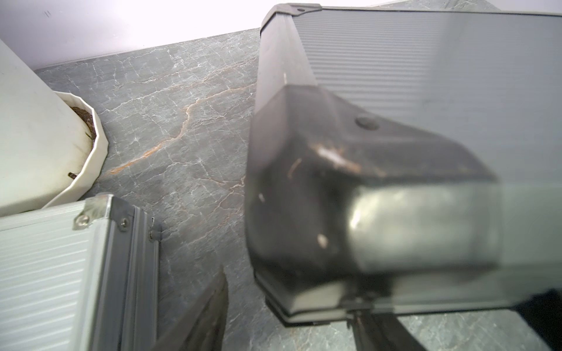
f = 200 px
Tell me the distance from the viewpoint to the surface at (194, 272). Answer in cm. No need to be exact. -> ~16 cm
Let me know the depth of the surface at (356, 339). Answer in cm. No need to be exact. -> ~8 cm
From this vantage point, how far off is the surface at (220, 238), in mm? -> ~177 mm
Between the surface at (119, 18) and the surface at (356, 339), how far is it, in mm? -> ~443 mm
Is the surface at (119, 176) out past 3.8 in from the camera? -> yes
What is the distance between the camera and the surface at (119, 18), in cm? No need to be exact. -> ~29 cm
